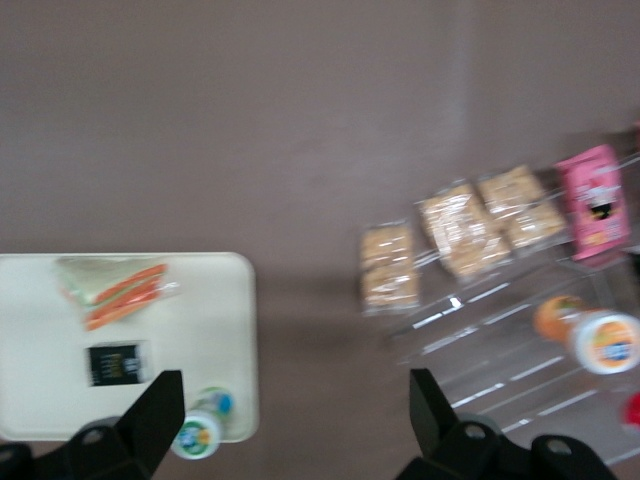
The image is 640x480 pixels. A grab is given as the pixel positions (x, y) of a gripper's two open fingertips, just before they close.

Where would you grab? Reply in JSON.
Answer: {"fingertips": [[356, 266], [419, 266]]}

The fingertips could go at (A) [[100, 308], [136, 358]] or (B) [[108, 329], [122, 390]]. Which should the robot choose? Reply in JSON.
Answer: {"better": "B", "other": "finger_hits_object"}

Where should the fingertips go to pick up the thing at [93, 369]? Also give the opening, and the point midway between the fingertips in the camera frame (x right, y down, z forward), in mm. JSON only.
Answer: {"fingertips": [[109, 334], [145, 384]], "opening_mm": 86, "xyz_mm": [-273, 165, 531]}

